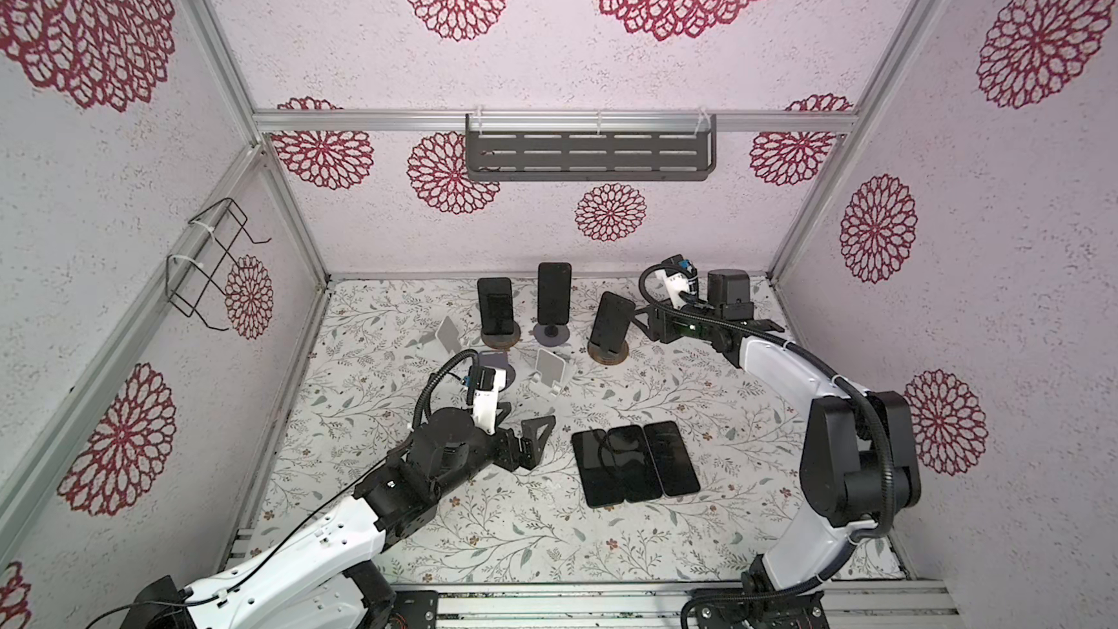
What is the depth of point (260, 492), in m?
0.902
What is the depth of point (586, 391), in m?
1.022
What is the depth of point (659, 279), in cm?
85.0
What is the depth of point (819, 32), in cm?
84.6
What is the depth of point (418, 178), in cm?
106.9
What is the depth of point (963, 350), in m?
0.756
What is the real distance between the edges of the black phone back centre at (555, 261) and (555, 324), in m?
0.142
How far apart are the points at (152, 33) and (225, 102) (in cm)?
17.7
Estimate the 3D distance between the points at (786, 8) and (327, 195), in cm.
96.7
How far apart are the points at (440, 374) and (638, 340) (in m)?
0.668
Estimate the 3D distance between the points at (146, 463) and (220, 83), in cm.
65.9
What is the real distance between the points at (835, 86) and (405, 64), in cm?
81.4
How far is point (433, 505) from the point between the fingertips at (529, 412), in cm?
22.9
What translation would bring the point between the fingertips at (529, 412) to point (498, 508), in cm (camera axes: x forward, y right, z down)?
11.0, -5.7, 19.5
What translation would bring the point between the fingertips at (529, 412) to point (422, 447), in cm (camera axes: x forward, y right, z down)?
-20.4, -12.4, 0.2
